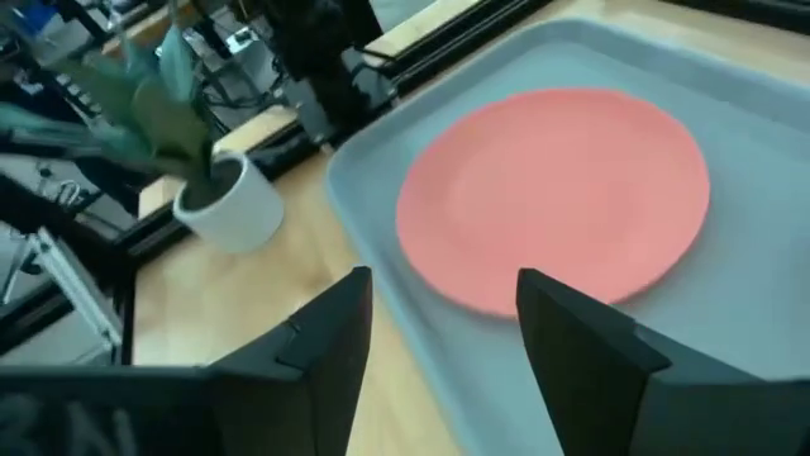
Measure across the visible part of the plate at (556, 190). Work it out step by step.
Physical span ~ 25.2 cm
Edge pixels: (396, 219), (708, 180)
Span in pixels = sqrt((708 - 396)**2 + (219 - 180)**2) = 314 px
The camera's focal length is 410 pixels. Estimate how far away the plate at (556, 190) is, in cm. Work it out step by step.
Distance from the camera = focal length * physical span / span in pixels = 410 * 25.2 / 314 = 32.9 cm
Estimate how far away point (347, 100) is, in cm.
49.3
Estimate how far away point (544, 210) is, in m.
0.35
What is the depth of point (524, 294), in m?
0.10
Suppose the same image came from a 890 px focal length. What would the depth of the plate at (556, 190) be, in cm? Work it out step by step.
Distance from the camera = focal length * physical span / span in pixels = 890 * 25.2 / 314 = 71.4 cm
